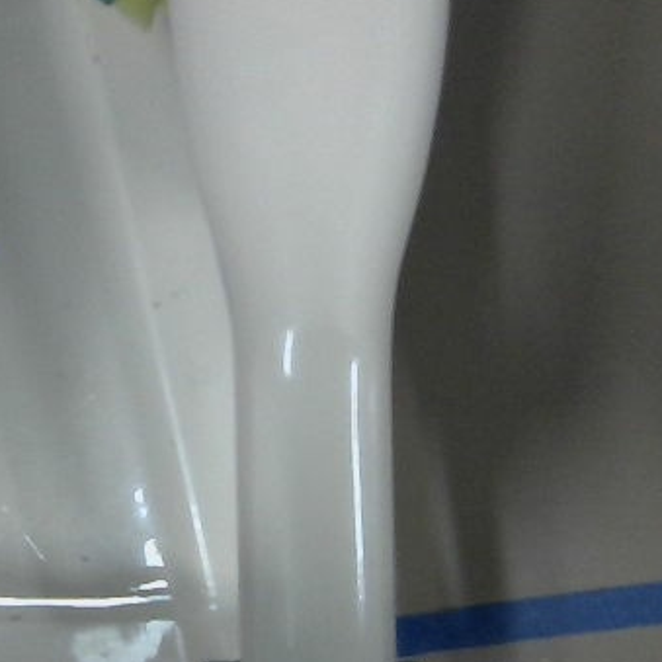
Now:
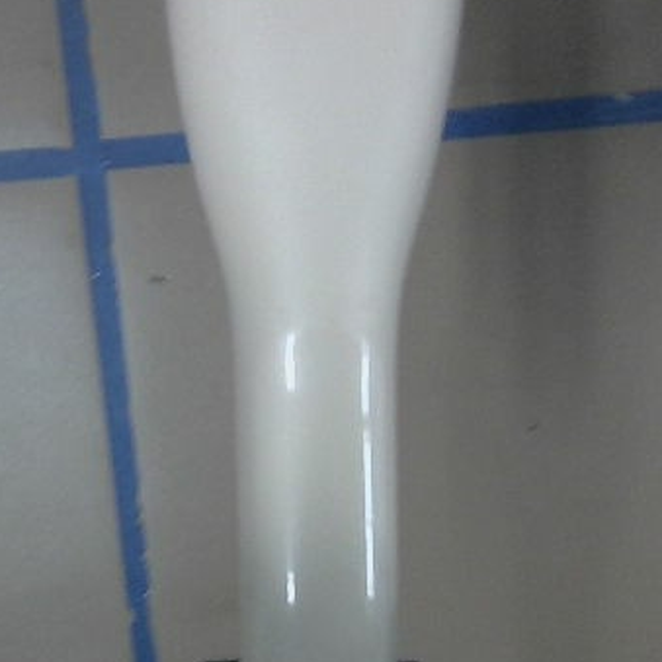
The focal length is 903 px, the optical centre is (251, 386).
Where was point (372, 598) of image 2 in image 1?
moved
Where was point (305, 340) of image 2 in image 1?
moved
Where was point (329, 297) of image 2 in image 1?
moved
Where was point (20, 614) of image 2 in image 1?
out of view
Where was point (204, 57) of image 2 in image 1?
moved
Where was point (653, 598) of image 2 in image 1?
out of view
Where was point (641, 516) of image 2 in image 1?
out of view
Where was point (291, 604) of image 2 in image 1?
moved
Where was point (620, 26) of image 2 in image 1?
out of view
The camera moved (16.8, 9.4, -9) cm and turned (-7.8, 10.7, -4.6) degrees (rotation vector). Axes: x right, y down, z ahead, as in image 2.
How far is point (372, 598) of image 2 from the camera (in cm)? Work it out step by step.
In image 1: it moved, so can't triangulate
Depth ≈ 12.2 cm
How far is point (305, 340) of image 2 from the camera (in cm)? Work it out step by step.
In image 1: it moved, so can't triangulate
Depth ≈ 11.9 cm
